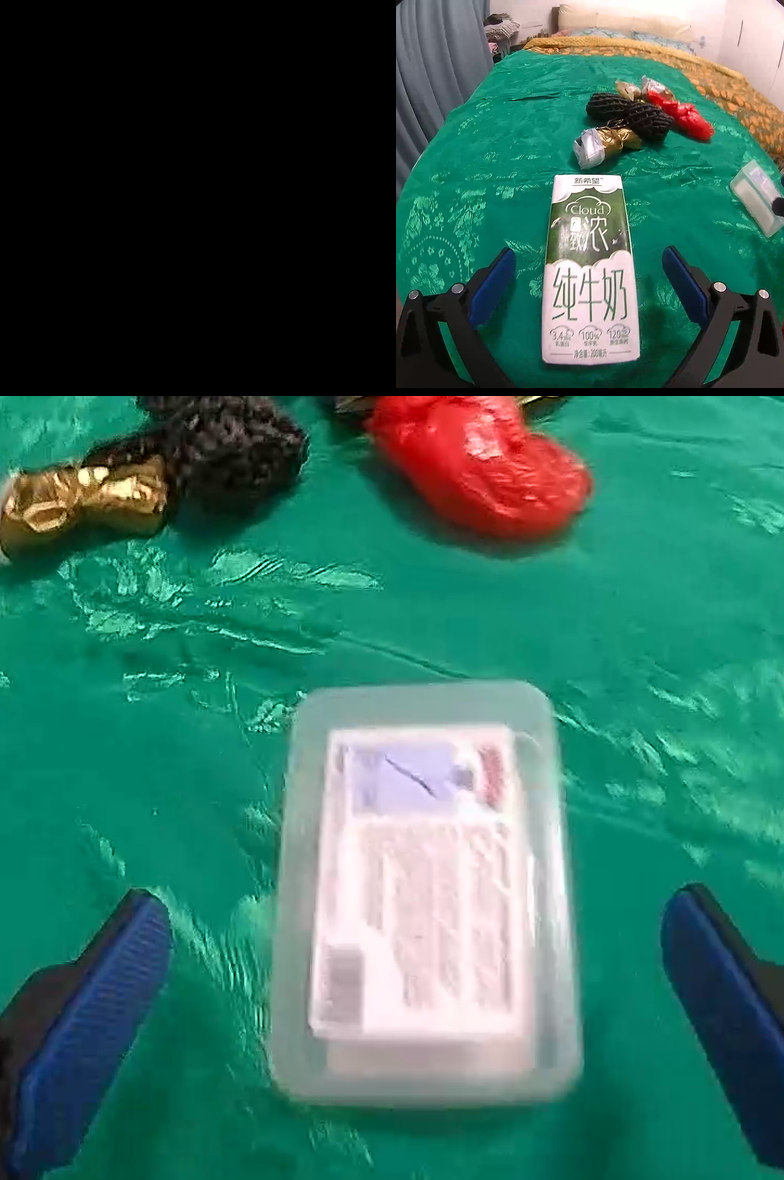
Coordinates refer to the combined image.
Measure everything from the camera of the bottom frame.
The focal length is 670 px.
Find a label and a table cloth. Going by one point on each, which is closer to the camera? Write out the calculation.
Label: pixel (428, 895), depth ≈ 12.5 cm
Table cloth: pixel (738, 608), depth ≈ 19.6 cm
Comparison: 12.5 < 19.6
Closer to the camera: label
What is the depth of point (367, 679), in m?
0.19
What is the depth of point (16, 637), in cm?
21.5
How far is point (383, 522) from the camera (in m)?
0.23
